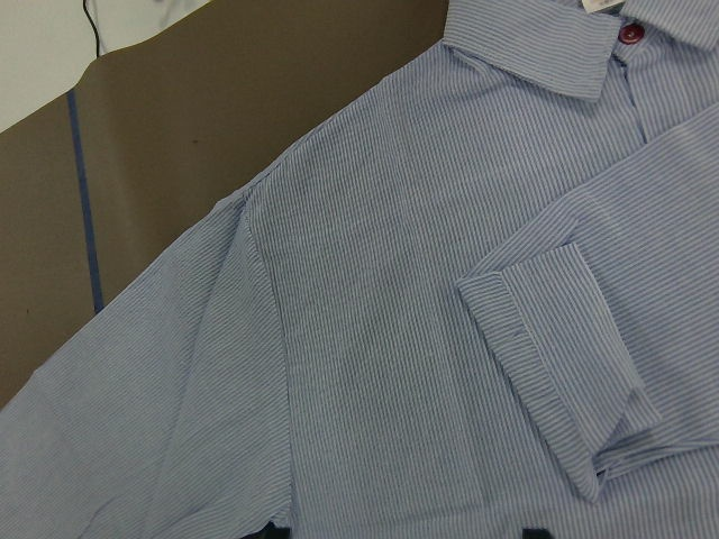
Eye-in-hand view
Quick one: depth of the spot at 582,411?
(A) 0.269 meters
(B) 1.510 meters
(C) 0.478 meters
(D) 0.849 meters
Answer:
(A)
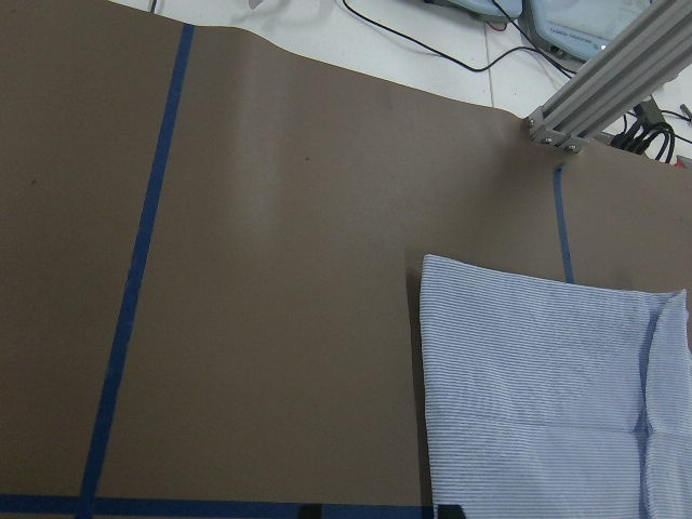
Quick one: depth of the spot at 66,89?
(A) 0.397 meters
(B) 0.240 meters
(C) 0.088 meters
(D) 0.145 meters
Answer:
(A)
